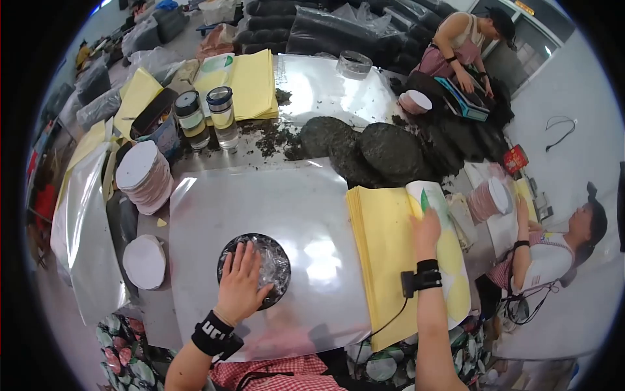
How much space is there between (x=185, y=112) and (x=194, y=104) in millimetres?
34

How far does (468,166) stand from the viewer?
0.80 meters

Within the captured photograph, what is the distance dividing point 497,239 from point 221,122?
117.5 cm

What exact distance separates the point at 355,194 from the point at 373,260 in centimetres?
18.4

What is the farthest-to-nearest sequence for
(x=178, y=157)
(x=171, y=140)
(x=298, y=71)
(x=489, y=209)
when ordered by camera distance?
(x=298, y=71), (x=489, y=209), (x=178, y=157), (x=171, y=140)

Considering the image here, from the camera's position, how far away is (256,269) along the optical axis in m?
0.41

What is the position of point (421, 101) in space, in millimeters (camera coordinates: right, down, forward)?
(427, -494, 765)

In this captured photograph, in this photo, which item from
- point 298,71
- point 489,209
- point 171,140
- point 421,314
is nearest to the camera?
point 421,314

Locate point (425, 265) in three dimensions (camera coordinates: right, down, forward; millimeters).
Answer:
(243, 148, 452)

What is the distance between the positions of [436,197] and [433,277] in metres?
0.30

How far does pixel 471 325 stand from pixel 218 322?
1483 mm

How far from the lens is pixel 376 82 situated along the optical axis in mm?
862

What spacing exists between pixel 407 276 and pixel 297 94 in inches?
28.67

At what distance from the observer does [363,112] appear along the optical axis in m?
0.73

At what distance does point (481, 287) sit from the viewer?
1.25 metres

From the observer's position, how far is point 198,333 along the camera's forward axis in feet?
0.86

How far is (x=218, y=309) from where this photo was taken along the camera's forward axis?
12.08 inches

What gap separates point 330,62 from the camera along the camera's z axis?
2.770 ft

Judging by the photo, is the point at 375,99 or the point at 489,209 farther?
the point at 375,99

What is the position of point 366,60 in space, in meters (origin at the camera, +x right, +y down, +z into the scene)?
(0.201, -0.822, 0.883)

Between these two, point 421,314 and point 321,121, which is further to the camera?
point 321,121

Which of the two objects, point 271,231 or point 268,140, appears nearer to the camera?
point 271,231

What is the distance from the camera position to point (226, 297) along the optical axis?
0.33m
